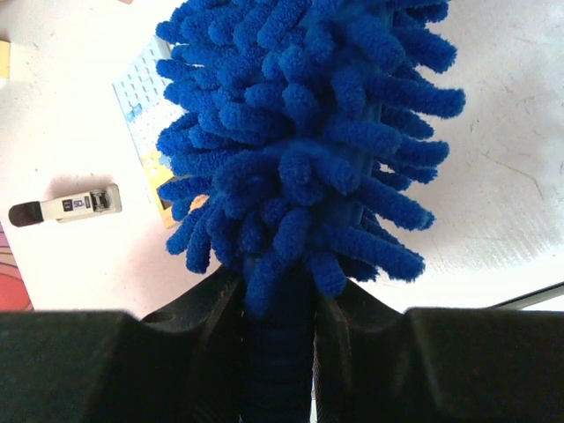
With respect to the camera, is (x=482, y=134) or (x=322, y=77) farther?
(x=482, y=134)

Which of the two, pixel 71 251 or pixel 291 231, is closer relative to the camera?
pixel 291 231

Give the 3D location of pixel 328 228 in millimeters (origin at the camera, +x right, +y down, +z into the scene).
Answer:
(13, 5, 99)

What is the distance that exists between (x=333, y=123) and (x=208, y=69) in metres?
0.045

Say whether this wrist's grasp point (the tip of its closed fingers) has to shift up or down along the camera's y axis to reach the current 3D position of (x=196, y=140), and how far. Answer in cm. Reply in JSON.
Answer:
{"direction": "up", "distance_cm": 3.9}

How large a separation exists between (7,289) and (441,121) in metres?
0.730

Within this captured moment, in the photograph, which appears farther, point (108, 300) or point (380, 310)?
point (108, 300)

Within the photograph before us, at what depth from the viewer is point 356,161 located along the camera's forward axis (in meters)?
0.099

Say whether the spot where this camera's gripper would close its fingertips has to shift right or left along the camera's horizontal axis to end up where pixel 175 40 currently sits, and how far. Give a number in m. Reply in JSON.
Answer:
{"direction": "left", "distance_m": 0.034}

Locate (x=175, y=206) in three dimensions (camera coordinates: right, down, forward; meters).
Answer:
(-0.037, -0.002, 0.121)

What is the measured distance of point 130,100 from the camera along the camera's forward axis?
0.334 meters

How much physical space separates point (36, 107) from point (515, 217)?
0.565m

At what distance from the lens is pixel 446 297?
0.710ft

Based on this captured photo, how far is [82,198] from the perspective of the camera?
371mm

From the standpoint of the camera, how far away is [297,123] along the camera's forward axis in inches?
3.78

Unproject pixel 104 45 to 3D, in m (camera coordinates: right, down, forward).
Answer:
(-0.193, -0.179, 0.371)

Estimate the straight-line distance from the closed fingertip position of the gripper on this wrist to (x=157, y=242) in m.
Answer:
0.254

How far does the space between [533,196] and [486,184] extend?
23 millimetres

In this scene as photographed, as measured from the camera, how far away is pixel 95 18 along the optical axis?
1.224 feet

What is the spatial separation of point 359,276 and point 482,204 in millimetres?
133

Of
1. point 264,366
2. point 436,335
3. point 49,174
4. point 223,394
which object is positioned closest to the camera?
point 436,335

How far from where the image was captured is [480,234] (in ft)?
0.662

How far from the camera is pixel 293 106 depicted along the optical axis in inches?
3.62

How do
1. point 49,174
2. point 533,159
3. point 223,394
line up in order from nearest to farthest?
point 223,394 < point 533,159 < point 49,174

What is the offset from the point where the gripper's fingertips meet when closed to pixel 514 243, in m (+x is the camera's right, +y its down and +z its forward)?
(0.132, 0.000, 0.044)

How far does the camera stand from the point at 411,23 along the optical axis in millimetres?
107

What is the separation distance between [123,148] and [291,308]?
338 mm
